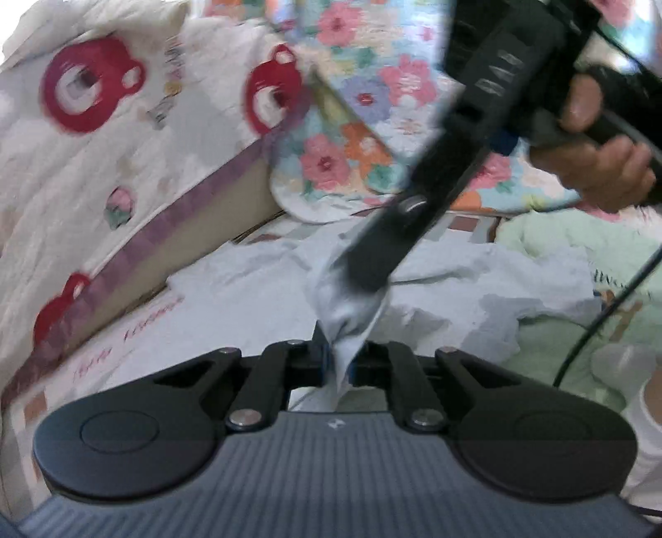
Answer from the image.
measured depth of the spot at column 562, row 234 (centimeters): 41.6
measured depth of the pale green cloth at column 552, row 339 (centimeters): 25.6
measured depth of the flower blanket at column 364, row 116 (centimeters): 74.6
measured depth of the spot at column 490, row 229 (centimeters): 52.5
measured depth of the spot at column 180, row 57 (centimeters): 47.8
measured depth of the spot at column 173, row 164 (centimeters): 53.1
